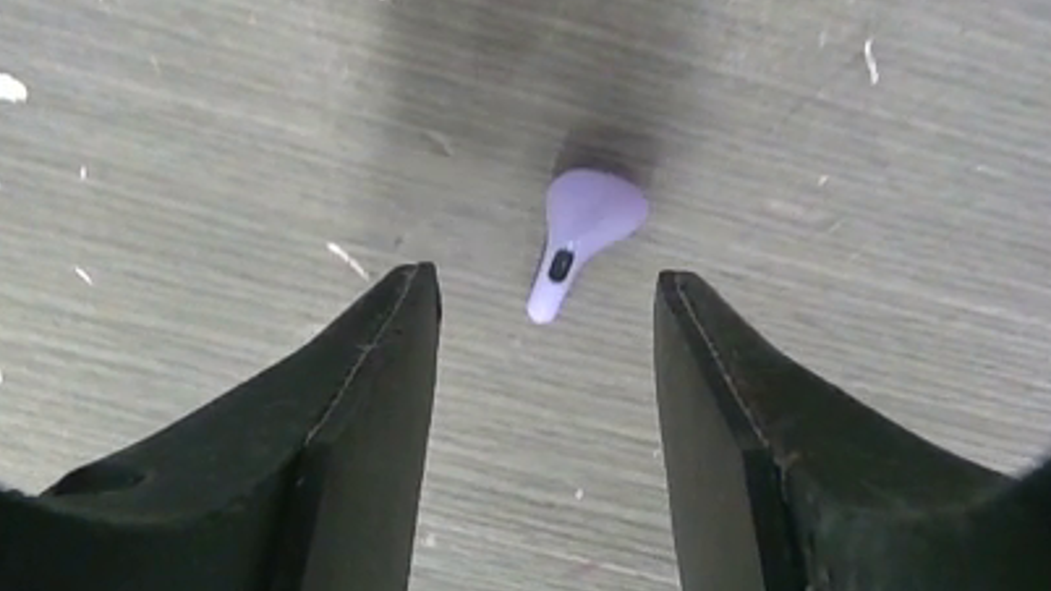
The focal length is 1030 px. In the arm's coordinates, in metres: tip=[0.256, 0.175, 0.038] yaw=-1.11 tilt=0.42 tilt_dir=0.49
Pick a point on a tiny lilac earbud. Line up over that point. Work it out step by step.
Tiny lilac earbud: at (584, 228)
Where the gripper would land: (547, 224)
Gap right in the picture: about 0.006 m
Gap up in the picture: about 0.000 m
Picture right, in the arm's axes = (cos(yaw), sin(yaw)) = (cos(-1.11), sin(-1.11)) = (0.445, -0.896)
Picture up, in the arm's axes = (-sin(yaw), cos(yaw)) = (0.896, 0.445)
Move = gap right * picture right + gap up * picture up = 0.006 * (0.445, -0.896) + 0.000 * (0.896, 0.445) = (0.003, -0.005) m
Target = tip + move = (0.256, 0.175) + (0.003, -0.005) = (0.259, 0.170) m
Distance to move = sqrt(0.003^2 + (-0.005)^2) = 0.006 m
Lined up already (within 0.02 m)? 0.006 < 0.02, so yes
